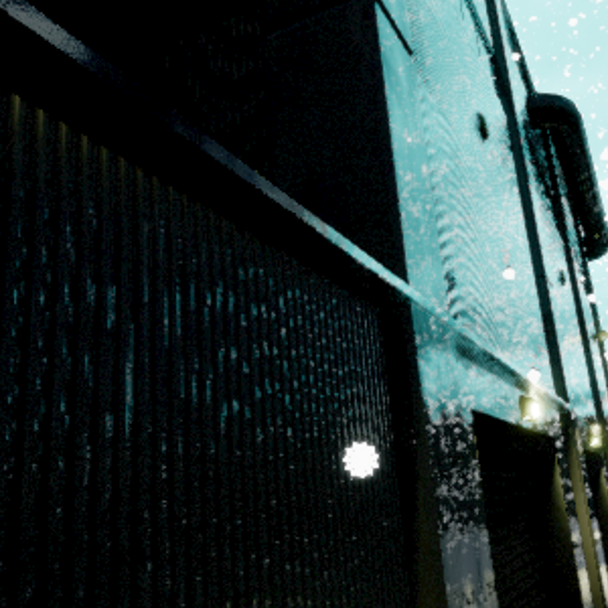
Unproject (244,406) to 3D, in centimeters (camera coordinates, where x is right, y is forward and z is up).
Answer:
(-23, 270, -43)

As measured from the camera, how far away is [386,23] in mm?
5162

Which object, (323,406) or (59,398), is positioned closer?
(59,398)

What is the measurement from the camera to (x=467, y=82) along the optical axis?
943cm

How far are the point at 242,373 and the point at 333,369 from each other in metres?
0.87

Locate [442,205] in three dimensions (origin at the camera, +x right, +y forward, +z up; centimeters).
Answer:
(144, 649, 99)

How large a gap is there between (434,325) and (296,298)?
5.41ft

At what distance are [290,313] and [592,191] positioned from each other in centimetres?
2150

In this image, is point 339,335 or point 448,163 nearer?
point 339,335

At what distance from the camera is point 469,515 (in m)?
4.40

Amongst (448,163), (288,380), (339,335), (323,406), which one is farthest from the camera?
(448,163)

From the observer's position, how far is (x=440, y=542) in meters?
3.79

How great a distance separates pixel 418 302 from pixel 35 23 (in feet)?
9.64

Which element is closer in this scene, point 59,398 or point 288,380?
point 59,398

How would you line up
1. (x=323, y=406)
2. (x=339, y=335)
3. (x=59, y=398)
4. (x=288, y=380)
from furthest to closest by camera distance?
(x=339, y=335) > (x=323, y=406) > (x=288, y=380) > (x=59, y=398)

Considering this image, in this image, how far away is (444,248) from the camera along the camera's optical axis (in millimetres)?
6208

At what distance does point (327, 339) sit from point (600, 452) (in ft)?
52.4

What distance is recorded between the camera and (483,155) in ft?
30.8

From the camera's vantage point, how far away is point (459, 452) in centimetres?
449

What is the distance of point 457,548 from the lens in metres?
4.03

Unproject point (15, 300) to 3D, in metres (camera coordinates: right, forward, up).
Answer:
(-0.78, 1.87, 0.01)

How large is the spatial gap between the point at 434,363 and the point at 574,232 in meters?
24.9

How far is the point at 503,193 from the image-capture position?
34.2 ft
